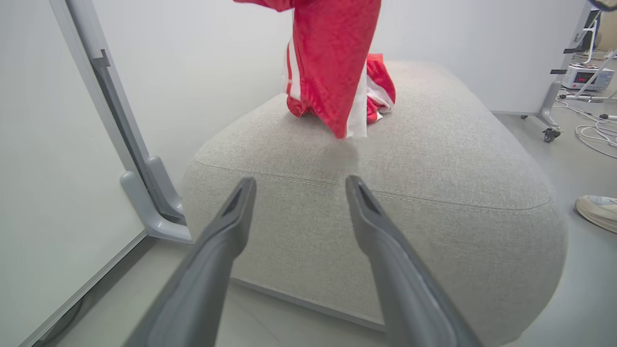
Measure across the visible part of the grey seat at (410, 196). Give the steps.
Physical size: about 49.8 cm
Edges: (193, 158), (564, 224)
Apparent size = sqrt((564 - 193)^2 + (224 - 158)^2) = 377 px
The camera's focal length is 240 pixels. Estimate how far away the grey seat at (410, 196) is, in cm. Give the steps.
Depth = focal length * physical size / apparent size = 240 * 49.8 / 377 = 31.7 cm
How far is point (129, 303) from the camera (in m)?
0.514
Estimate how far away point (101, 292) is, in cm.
53.6
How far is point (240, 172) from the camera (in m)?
0.341
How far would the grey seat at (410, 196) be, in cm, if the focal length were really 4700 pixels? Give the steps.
Depth = focal length * physical size / apparent size = 4700 * 49.8 / 377 = 620.8 cm
